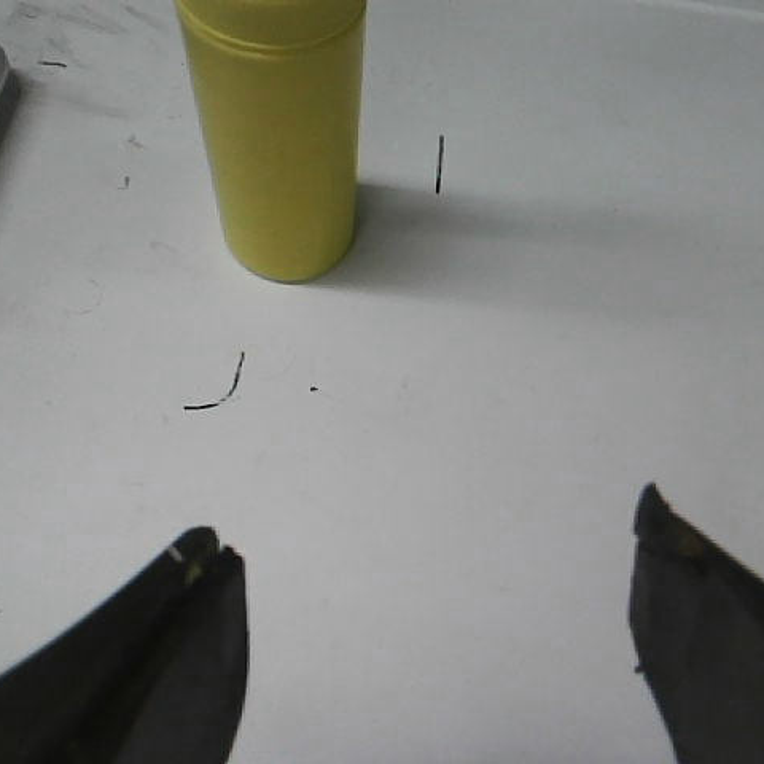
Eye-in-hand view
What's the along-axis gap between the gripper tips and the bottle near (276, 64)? 17.5 cm.
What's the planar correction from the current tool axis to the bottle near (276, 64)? 5.0 cm left, 7.2 cm up.
